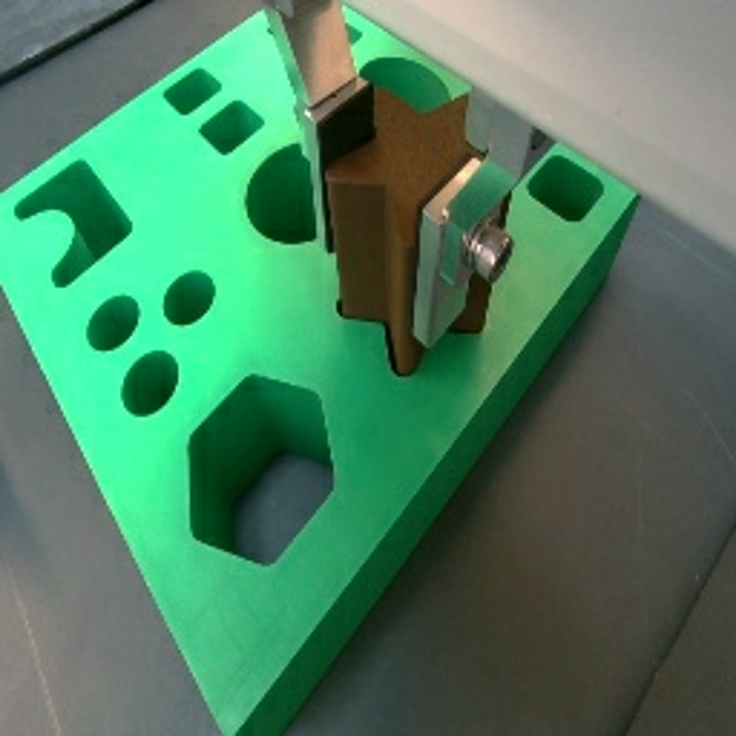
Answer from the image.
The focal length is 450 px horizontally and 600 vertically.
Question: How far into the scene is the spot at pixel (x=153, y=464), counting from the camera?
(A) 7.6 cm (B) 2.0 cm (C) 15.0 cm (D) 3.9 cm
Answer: (C) 15.0 cm

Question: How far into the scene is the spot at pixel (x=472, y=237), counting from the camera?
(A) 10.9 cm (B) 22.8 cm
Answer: (A) 10.9 cm

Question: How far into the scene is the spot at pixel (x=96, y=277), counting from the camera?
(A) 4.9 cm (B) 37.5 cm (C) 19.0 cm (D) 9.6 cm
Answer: (C) 19.0 cm

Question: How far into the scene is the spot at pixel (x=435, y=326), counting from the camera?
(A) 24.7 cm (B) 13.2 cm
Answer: (B) 13.2 cm

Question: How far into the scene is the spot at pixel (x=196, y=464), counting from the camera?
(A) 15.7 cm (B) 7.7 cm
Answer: (A) 15.7 cm

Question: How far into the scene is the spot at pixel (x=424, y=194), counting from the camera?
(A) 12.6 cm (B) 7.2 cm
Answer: (A) 12.6 cm

